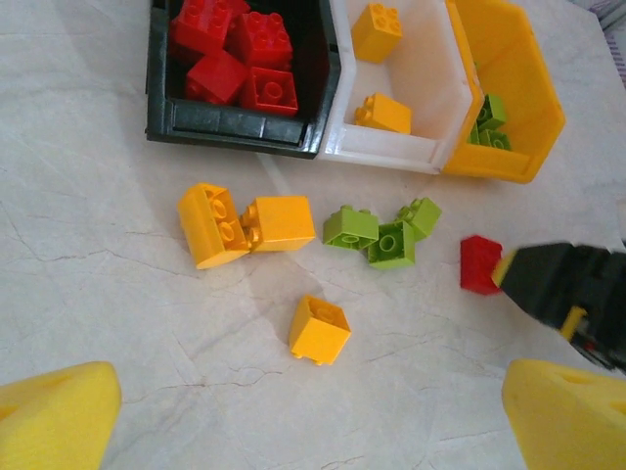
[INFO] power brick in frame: no
[INFO] distance camera to the single yellow-orange brick near column 320, row 330: 25.2 cm
[INFO] pixel of the red brick: column 480, row 264
[INFO] the spot at column 201, row 407 vs the spot at column 513, row 191 closest: the spot at column 201, row 407
